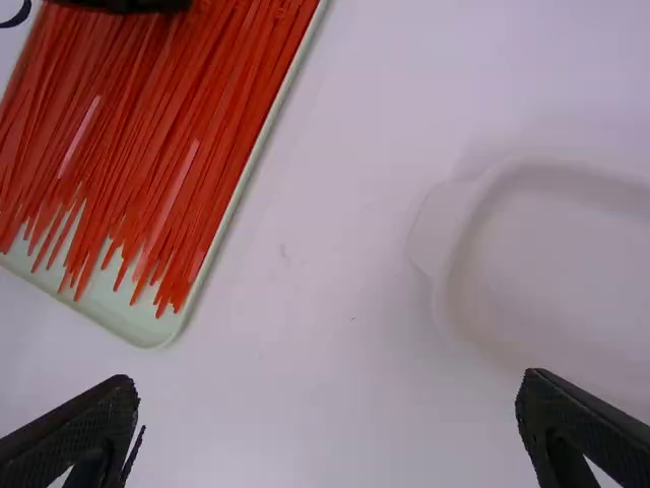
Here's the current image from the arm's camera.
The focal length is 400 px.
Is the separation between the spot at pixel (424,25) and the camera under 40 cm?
yes
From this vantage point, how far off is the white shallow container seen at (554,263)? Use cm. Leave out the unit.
26.9
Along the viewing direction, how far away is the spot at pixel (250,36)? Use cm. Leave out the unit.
32.2
